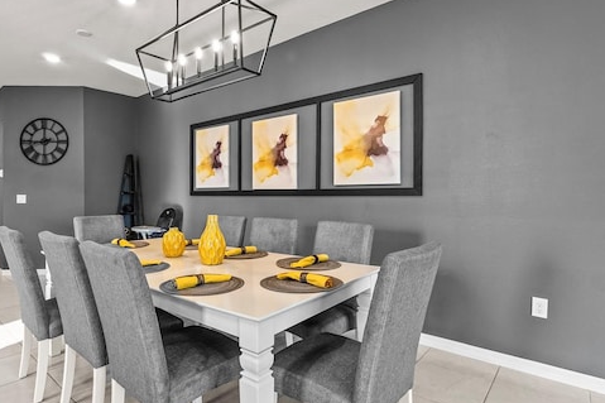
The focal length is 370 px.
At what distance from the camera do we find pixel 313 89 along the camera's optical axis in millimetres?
3318

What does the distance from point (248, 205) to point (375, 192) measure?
142 cm

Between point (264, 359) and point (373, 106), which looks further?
point (373, 106)

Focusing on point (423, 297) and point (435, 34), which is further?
point (435, 34)

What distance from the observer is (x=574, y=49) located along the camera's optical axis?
2258mm

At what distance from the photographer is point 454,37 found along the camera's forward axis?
264 centimetres

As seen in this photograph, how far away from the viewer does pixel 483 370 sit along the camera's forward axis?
8.00ft

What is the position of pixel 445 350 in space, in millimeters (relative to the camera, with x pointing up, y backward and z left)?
(-1040, -2723, -985)

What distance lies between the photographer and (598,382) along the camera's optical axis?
7.29 ft

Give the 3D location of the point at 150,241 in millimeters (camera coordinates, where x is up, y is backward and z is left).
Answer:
(-324, -2884, 1227)

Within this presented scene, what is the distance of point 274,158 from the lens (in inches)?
140

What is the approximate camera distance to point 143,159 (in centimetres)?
515

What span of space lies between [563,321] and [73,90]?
5.60 metres

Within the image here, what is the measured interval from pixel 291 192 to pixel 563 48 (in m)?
2.17

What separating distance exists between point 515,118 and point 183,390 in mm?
2402

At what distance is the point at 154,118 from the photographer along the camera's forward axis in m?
4.95

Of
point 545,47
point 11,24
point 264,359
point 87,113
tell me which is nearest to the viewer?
point 264,359

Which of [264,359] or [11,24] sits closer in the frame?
[264,359]

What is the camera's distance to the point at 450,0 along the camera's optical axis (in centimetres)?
264

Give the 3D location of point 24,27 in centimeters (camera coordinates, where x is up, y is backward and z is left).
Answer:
(151, -296, 241)

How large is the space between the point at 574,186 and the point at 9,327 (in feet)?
13.6

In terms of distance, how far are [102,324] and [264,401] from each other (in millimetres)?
705

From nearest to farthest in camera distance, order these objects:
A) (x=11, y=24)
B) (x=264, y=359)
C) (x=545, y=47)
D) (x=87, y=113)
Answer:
(x=264, y=359), (x=545, y=47), (x=11, y=24), (x=87, y=113)
